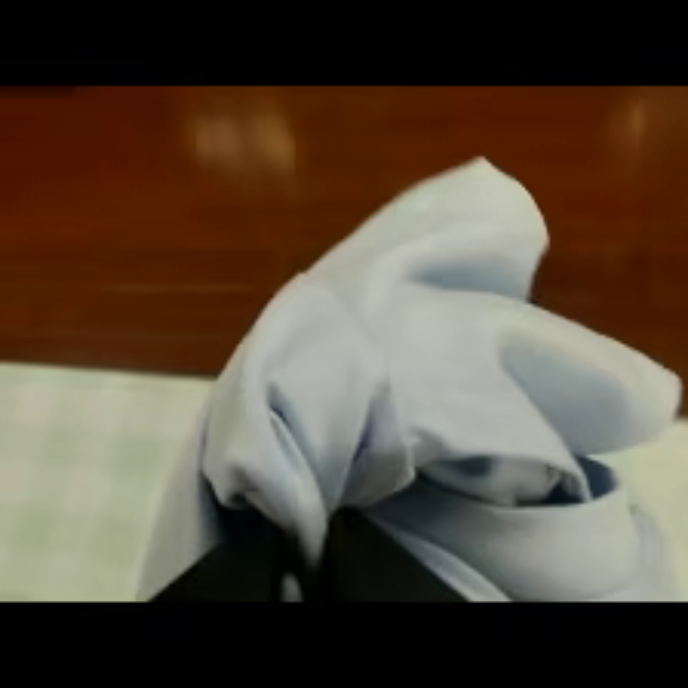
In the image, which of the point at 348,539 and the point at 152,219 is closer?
the point at 348,539

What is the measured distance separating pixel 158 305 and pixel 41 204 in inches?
8.49

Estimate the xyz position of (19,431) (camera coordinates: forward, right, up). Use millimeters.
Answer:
(640, -253, -45)

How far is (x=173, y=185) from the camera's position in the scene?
76.3cm

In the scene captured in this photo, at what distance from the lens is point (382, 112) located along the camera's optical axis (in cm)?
74.9

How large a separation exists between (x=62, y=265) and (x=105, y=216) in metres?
0.072

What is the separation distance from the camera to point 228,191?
74.4cm

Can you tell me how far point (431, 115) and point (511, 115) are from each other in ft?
0.262

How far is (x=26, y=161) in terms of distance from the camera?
2.712 feet

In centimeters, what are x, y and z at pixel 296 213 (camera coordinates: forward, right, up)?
(71.2, -0.2, 17.1)

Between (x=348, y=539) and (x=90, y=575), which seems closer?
(x=348, y=539)

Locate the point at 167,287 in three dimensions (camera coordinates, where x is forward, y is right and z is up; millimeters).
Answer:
(704, -131, 95)

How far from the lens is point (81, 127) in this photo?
834 millimetres

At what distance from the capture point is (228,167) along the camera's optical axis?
759 millimetres

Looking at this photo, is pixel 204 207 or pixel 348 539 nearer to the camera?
pixel 348 539

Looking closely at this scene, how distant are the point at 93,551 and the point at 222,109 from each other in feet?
1.667

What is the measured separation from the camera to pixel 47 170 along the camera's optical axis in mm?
812

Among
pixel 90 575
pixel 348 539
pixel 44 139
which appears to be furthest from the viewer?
pixel 44 139

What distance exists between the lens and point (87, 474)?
611 mm

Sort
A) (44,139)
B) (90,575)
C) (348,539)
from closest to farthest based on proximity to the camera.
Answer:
1. (348,539)
2. (90,575)
3. (44,139)

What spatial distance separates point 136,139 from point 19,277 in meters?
0.209

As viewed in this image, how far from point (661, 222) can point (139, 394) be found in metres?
0.484

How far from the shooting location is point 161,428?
611mm
